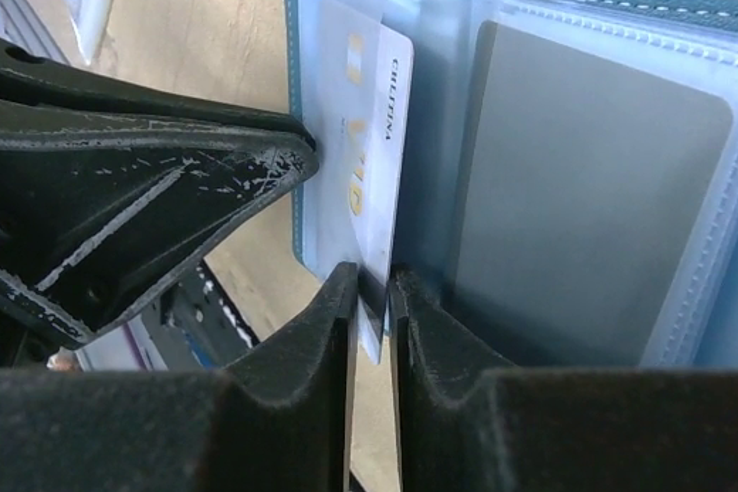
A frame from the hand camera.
Prompt: Which direction, left or right, aligns the end effector with the grey credit card seen at 592,155?
Response: right

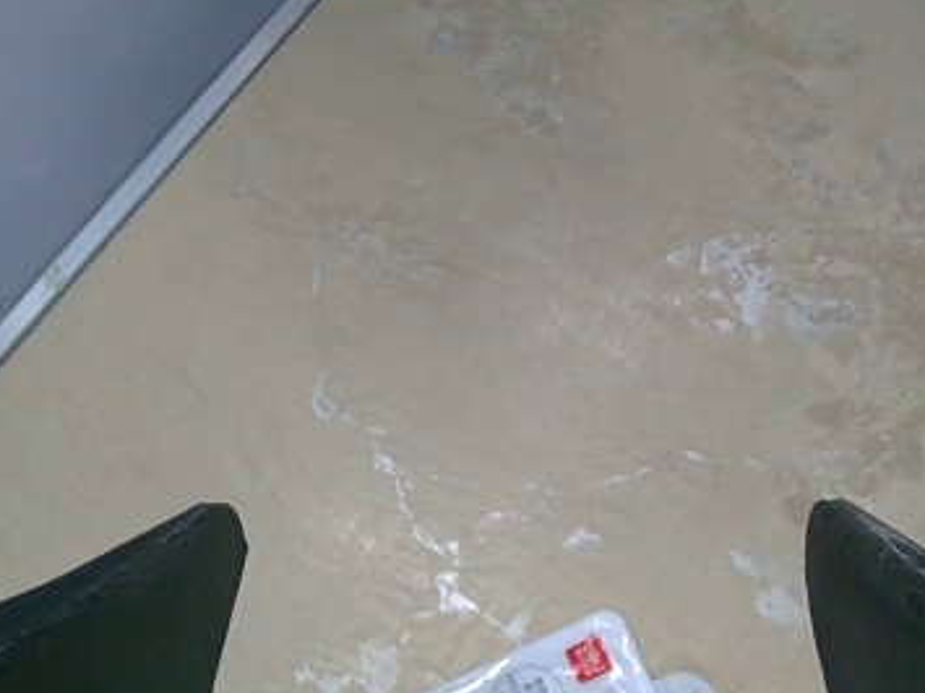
Prompt: Which direction, left or right, aligns the end effector with the small red square label seen at 590,657?
Response: right

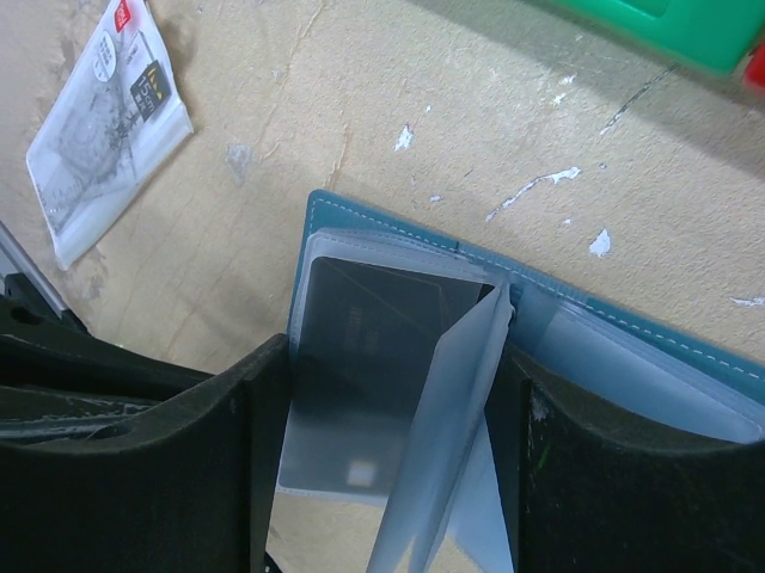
Prompt: Which direction, left or right, aligns the end effector with the white packet seen at 117,118?
Response: left

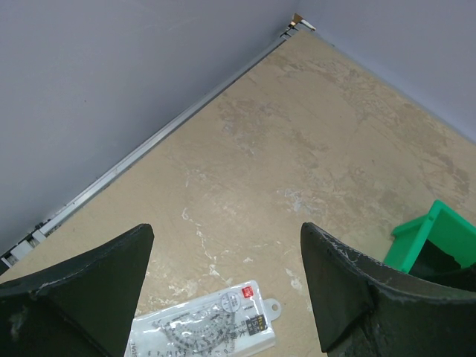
Prompt: Which direction, left or right, aligns the end effector with the green bin seen at 443,227?
Response: right

